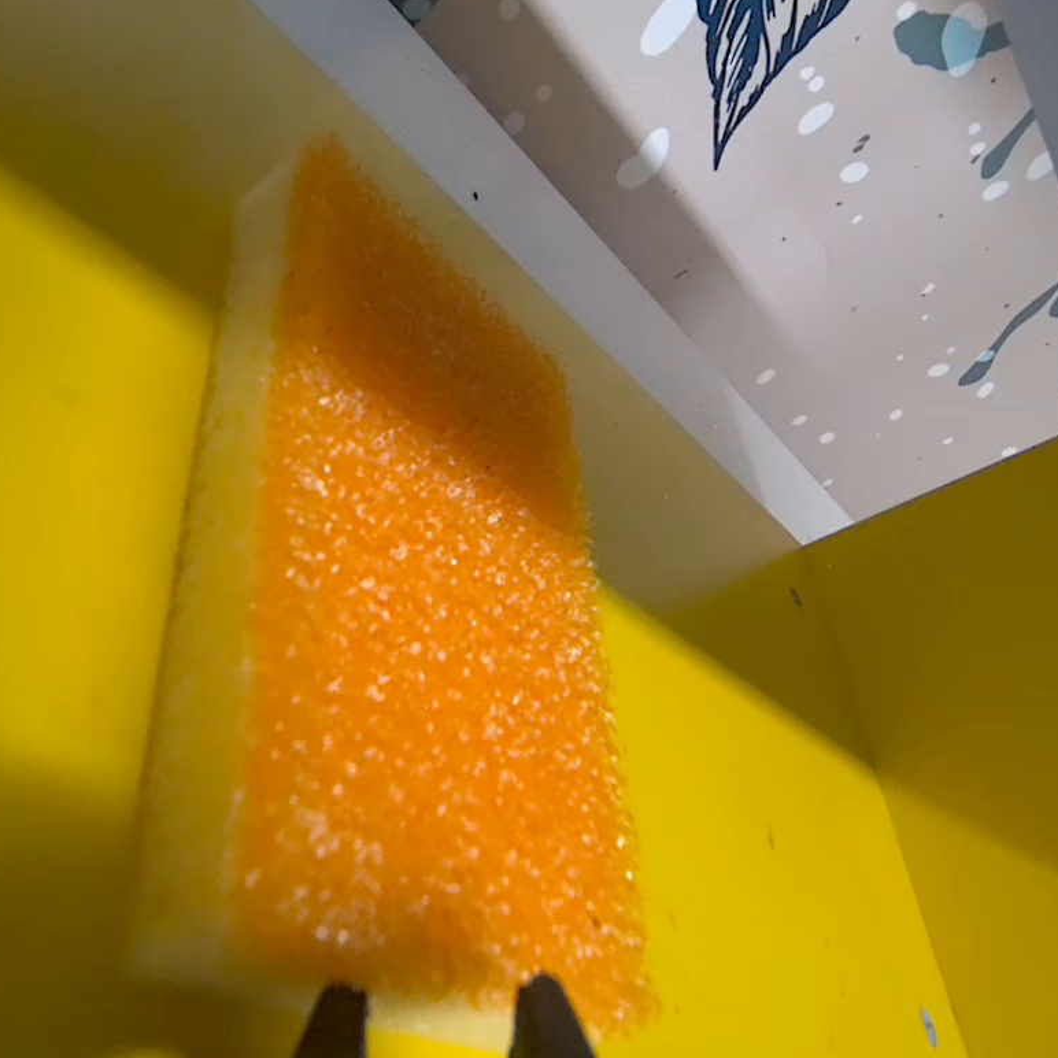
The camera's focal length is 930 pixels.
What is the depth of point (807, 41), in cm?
37.1
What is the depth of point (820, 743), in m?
0.290
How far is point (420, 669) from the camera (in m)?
0.111
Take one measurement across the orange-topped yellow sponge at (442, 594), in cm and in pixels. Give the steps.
Actual size ~ 10.3 cm
Endpoints: (378, 1017), (488, 298)
Size in the image = sqrt((488 - 378)**2 + (1017 - 298)**2) = 727 px
